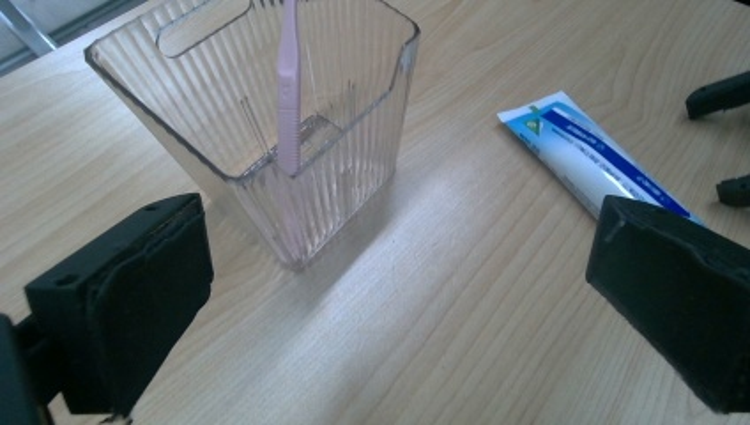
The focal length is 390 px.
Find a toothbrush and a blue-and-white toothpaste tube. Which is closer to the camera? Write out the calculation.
Toothbrush: pixel (287, 66), depth ≈ 19.9 cm
Blue-and-white toothpaste tube: pixel (589, 163), depth ≈ 23.4 cm
Comparison: 19.9 < 23.4
Closer: toothbrush
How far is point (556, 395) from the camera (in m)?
0.20
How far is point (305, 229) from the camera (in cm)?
20.2
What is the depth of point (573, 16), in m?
0.34
